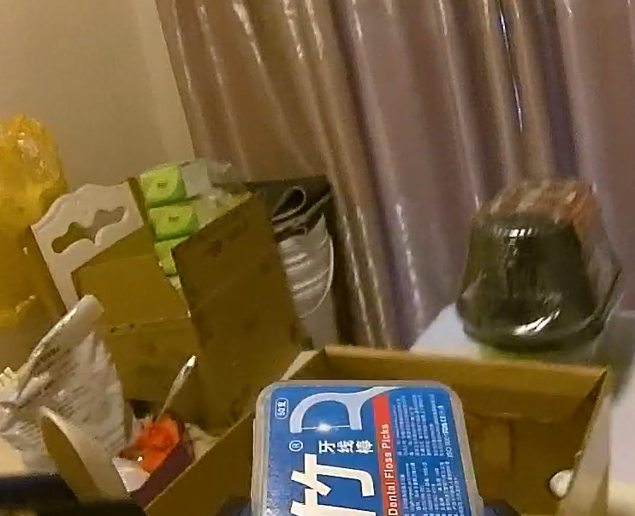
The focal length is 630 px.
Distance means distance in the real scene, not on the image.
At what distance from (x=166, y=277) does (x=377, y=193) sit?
72.5 centimetres

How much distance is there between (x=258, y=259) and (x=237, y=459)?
39.86 inches

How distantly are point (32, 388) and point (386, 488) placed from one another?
3.407ft

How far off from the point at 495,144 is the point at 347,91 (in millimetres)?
397

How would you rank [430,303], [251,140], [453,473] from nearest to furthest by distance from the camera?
[453,473] < [430,303] < [251,140]

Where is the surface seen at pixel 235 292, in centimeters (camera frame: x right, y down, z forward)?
(-16.5, 6.7, 128.9)

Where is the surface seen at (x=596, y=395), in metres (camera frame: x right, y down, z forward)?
(0.167, 0.079, 0.351)

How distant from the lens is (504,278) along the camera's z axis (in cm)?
49.0

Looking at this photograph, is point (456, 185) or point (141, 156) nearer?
point (456, 185)

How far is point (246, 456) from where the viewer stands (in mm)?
396

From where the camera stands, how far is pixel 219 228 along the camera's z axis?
125.8 centimetres

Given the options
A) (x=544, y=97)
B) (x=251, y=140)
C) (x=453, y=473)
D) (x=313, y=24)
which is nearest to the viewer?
(x=453, y=473)

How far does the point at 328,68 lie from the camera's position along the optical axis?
1.587 m

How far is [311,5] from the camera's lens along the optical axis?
5.106ft

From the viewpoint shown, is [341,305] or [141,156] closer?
[341,305]

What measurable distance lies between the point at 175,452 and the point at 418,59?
1.070 metres

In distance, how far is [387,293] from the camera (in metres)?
1.754

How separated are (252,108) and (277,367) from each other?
82.5 centimetres

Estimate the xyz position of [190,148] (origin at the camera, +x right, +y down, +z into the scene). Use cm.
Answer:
(-40.0, -35.1, 197.6)

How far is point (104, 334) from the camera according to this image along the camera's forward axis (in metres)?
1.215

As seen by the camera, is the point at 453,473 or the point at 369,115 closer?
the point at 453,473

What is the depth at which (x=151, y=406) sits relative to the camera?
1192 mm

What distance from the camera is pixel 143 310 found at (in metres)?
1.168
